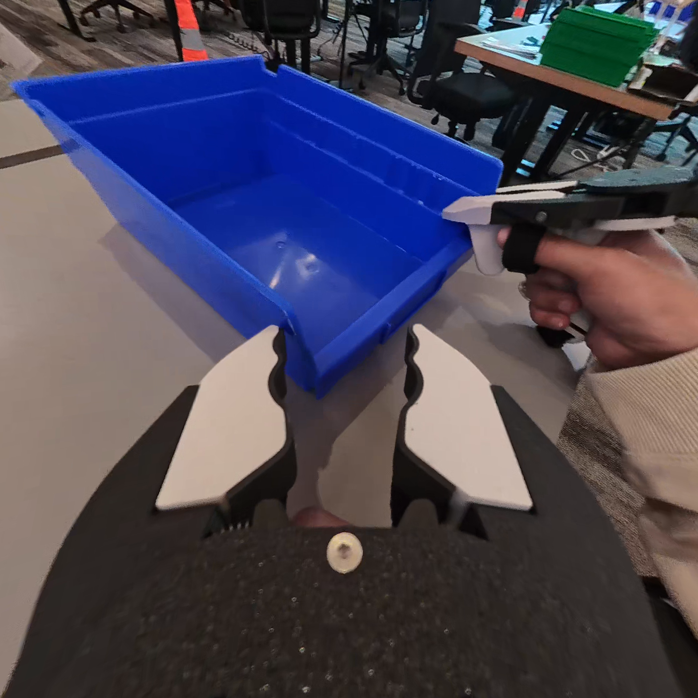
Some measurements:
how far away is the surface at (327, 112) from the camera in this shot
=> 28.5 centimeters
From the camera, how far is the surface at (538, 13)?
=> 399.1 centimeters
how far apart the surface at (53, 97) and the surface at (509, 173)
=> 153.2 centimeters
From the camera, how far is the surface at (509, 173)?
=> 128.6 centimeters
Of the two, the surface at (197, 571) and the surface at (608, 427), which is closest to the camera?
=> the surface at (197, 571)
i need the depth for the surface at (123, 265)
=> 25.5 centimeters
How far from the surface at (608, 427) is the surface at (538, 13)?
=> 590.5 centimeters
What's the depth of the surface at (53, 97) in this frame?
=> 21.1 centimeters
